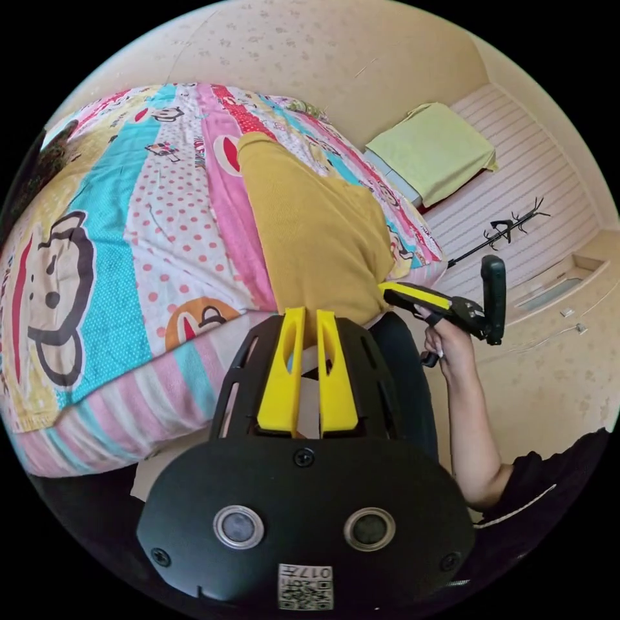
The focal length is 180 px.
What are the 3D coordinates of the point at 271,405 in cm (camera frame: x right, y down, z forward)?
(-1.6, 3.6, 6.7)

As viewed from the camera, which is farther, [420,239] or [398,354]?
[420,239]

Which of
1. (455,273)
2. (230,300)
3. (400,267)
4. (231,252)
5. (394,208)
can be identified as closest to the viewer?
(230,300)

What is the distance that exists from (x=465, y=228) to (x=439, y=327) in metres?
2.66

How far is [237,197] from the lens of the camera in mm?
241

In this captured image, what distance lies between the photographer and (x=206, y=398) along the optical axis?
14.0 centimetres

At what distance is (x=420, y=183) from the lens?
4.814ft

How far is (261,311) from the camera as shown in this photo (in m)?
0.18

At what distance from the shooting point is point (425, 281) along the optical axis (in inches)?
23.28

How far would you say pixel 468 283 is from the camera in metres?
1.92

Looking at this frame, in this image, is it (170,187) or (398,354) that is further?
(398,354)

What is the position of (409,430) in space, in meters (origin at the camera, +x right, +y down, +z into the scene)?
(0.170, 0.199, 0.252)

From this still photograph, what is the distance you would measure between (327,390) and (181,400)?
0.14 meters

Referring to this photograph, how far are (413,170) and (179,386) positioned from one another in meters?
2.49

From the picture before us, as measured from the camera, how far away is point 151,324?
116mm

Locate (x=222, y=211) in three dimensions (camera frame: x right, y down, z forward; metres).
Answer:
(-0.127, -0.148, 0.215)

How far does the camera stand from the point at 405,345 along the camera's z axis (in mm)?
344

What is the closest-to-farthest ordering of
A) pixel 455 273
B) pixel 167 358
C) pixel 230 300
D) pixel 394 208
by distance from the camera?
pixel 167 358
pixel 230 300
pixel 394 208
pixel 455 273

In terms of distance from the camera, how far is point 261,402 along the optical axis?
0.222ft

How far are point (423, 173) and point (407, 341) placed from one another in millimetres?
2194

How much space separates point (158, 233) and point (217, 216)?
0.287 ft

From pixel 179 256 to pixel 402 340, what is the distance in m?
0.40

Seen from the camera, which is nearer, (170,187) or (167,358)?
(167,358)
